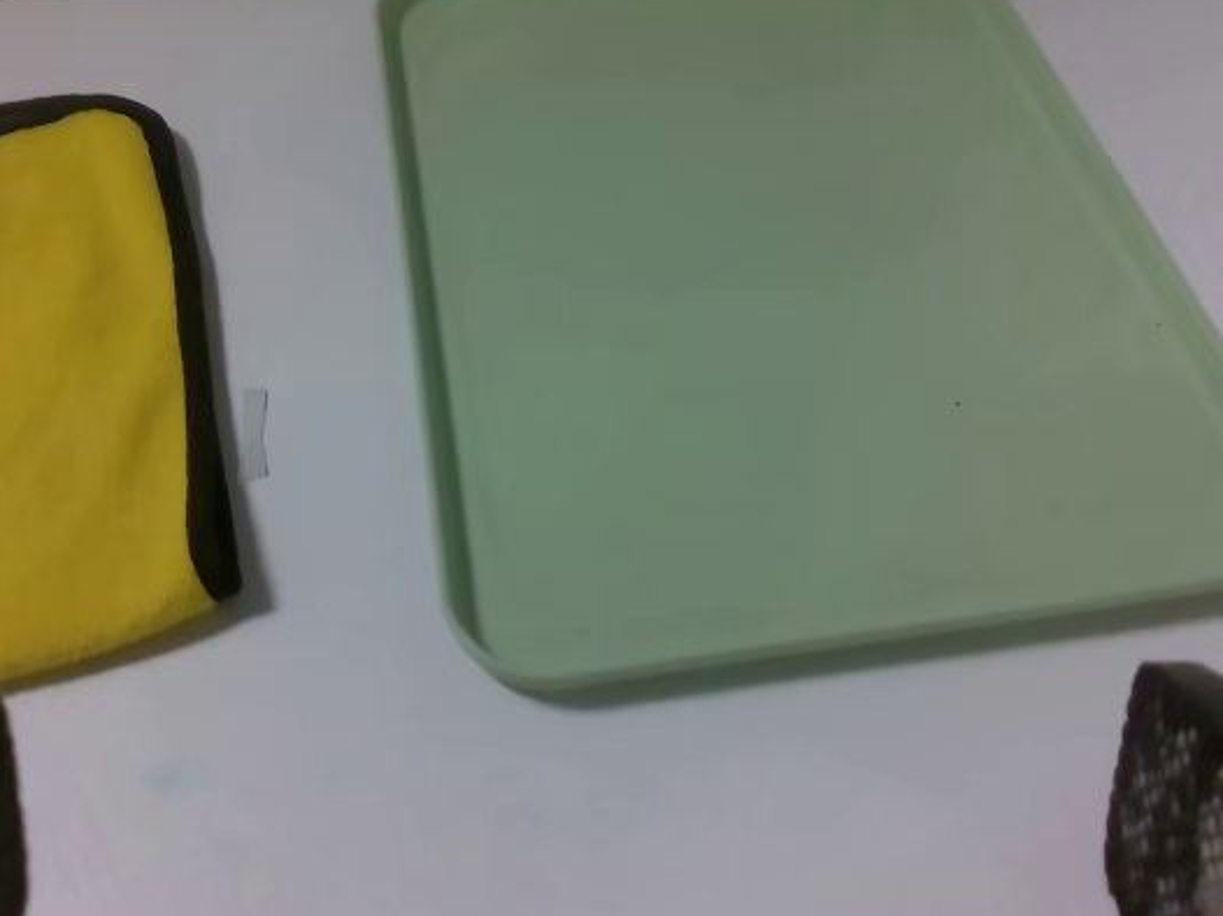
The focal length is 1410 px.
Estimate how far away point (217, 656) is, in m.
0.43
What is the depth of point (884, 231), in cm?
52.8
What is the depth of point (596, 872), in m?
0.38
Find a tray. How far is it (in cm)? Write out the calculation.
Pixel: (819, 352)
Edge pixels: (422, 336), (1154, 234)
Apparent span = √((1154 − 422)² + (336 − 234)²) = 739 px
Physical span ≈ 26.6 cm
Distance from the camera = focal length × physical span / apparent span = 1410 × 26.6 / 739 = 50.8 cm
